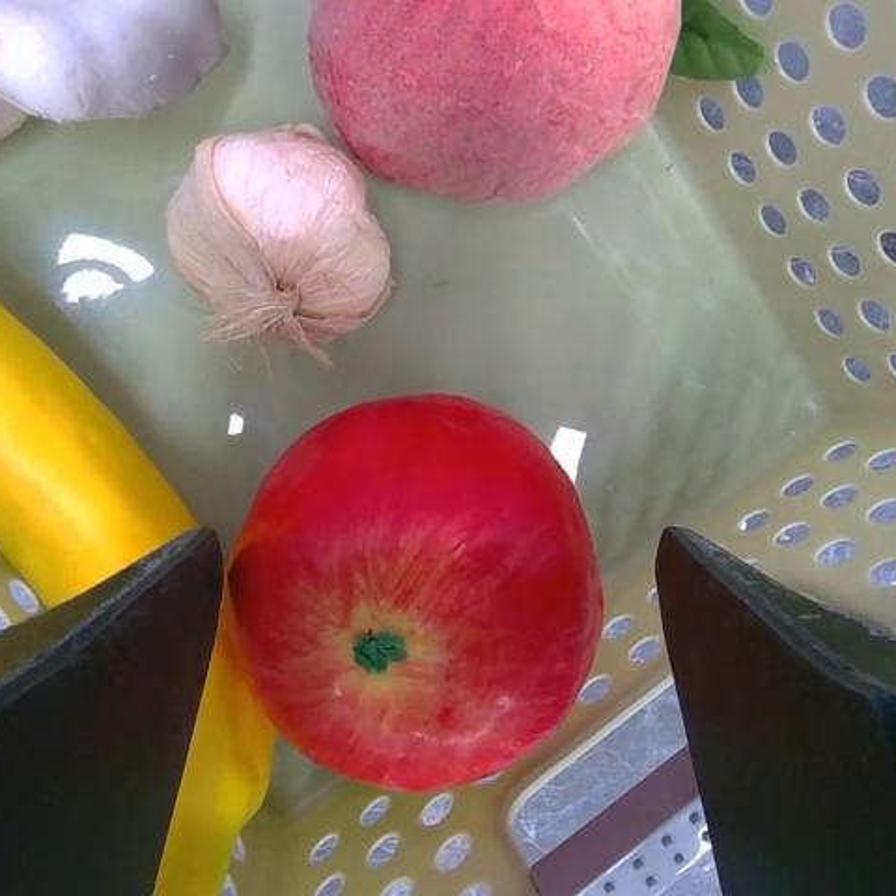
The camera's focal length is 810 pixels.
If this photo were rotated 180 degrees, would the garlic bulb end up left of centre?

no

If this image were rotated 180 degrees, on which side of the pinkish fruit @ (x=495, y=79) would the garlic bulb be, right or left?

right

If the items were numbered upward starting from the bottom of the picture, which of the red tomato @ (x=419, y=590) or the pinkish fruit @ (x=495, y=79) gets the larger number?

the pinkish fruit

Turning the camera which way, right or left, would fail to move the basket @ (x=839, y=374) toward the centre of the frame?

left

